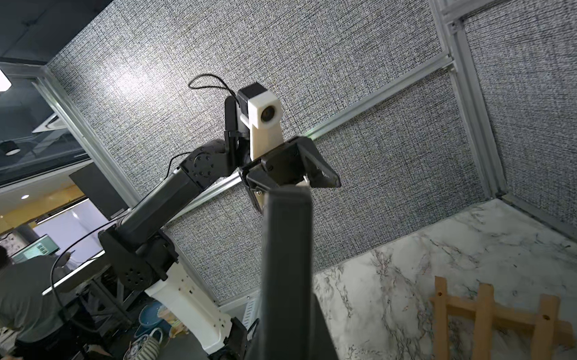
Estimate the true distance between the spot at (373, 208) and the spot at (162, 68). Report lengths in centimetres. 74.5cm
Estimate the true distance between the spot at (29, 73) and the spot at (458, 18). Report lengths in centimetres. 110.6cm
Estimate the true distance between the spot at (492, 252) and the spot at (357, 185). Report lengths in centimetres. 35.6cm
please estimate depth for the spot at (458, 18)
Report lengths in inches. Maybe 21.0in.
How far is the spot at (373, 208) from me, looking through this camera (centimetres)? I'd estimate 73.1cm.
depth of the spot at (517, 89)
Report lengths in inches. Depth: 19.2in.
